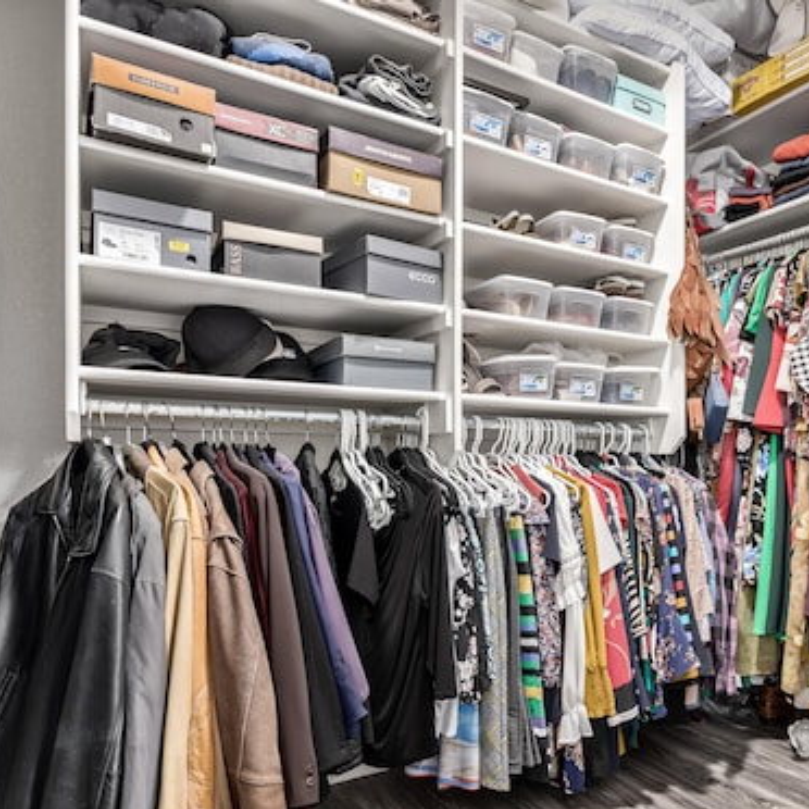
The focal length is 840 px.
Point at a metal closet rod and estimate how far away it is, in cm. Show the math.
Location: (242, 414)
Endpoints: (85, 405), (425, 422)
Apparent span = sqrt((425 - 85)^2 + (422 - 405)^2) = 340 px
Physical span ≈ 66.0 cm
Distance = focal length * physical span / apparent span = 840 * 66.0 / 340 = 163.1 cm
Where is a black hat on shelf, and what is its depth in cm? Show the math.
Location: (129, 349)
Endpoints: (85, 346), (179, 351)
Apparent span = sqrt((179 - 85)^2 + (351 - 346)^2) = 94 px
Physical span ≈ 18.4 cm
Distance = focal length * physical span / apparent span = 840 * 18.4 / 94 = 164.4 cm
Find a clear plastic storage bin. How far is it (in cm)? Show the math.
Location: (512, 296)
Endpoints: (464, 294), (549, 299)
Apparent span = sqrt((549 - 464)^2 + (299 - 294)^2) = 85 px
Physical span ≈ 20.8 cm
Distance = focal length * physical span / apparent span = 840 * 20.8 / 85 = 205.6 cm
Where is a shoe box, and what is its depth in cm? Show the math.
Location: (151, 109)
Endpoints: (90, 85), (214, 135)
Apparent span = sqrt((214 - 90)^2 + (135 - 85)^2) = 134 px
Physical span ≈ 24.5 cm
Distance = focal length * physical span / apparent span = 840 * 24.5 / 134 = 153.6 cm
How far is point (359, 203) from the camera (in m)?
1.794
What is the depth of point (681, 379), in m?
2.297
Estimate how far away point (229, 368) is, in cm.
172.0
